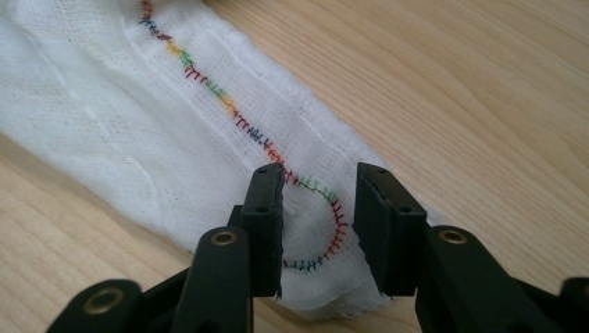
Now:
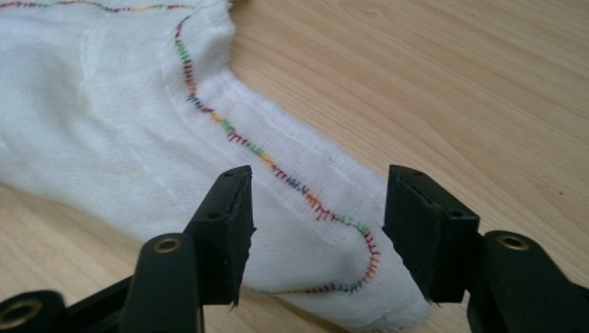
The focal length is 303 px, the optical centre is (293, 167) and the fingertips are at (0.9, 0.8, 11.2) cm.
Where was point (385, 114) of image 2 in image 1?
[400, 59]
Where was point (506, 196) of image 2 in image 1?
[536, 157]
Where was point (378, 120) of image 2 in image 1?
[392, 65]
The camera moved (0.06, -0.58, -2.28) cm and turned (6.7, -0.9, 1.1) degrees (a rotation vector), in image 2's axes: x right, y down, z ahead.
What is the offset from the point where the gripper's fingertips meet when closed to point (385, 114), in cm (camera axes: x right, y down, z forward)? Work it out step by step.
Same point in image 1: (400, 59)
Lens distortion: small
Without the rotation = (400, 59) rotated by (-6.7, 0.9, -1.1) degrees = (400, 95)
Parallax in y = 95 − 114 = -19 px
Pixels from centre = 95 − 167 = -72 px
Depth = (focal length × move down − pixels from centre × move ahead) / parallax = (303 × (-0.58) − (-72) × (-2.28)) / (-19) = (-175.74 − 164.16) / (-19) = -339.9 / (-19) = 17.9 cm
Right of the camera = (x − centre x) × depth / focal length = (385 − 293) × 17.9 / 303 = 5.4 cm
Down from the camera = (y − centre y) × depth / focal length = (114 − 167) × 17.9 / 303 = -3.1 cm
Offset = (right, down, depth) − fingertips = (5.4, -3.1, 17.9) − (0.9, 0.8, 11.2) = (4.5, -3.9, 6.7) cm
Between the fingers? no
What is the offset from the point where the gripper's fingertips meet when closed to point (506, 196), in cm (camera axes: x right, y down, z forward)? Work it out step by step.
Same point in image 1: (536, 157)
Lens distortion: small
Without the rotation = (536, 157) rotated by (-6.7, 0.9, -1.1) degrees = (545, 188)
Parallax in x = 545 − 506 = 39 px
Pixels from centre = 545 − 293 = 252 px
Depth = (focal length × move right − pixels from centre × move ahead) / parallax = (303 × 0.06 − 252 × (-2.28)) / 39 = (18.18 − (-574.56)) / 39 = 592.74 / 39 = 15.2 cm
Right of the camera = (x − centre x) × depth / focal length = (506 − 293) × 15.2 / 303 = 10.7 cm
Down from the camera = (y − centre y) × depth / focal length = (196 − 167) × 15.2 / 303 = 1.5 cm
Offset = (right, down, depth) − fingertips = (10.7, 1.5, 15.2) − (0.9, 0.8, 11.2) = (9.8, 0.7, 4.0) cm
Between the fingers? no
